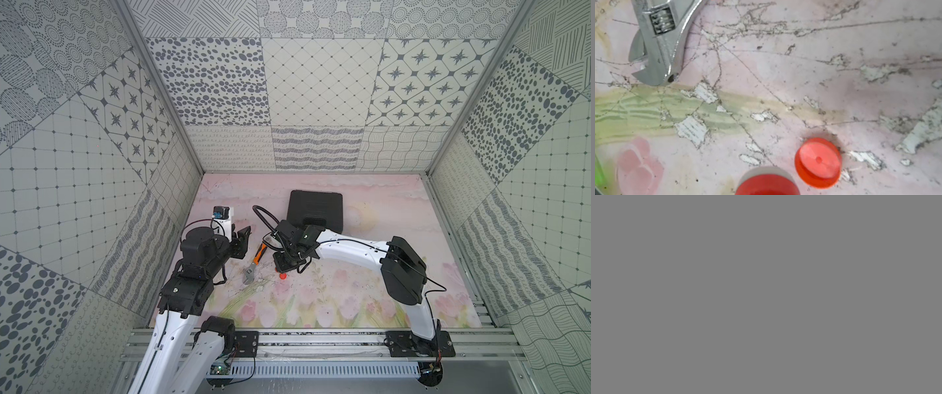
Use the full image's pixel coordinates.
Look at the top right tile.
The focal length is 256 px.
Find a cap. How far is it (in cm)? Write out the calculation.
Position in the image: (818, 162)
Edge pixels: (818, 137), (818, 188)
Size in pixels = 188 - 137 = 51 px
True size: about 2.8 cm
Distance from the camera = focal length * true size / size in pixels = 256 * 2.8 / 51 = 14.1 cm
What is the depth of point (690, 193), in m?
0.20
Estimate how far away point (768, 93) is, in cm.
15.6
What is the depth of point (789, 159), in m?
0.16
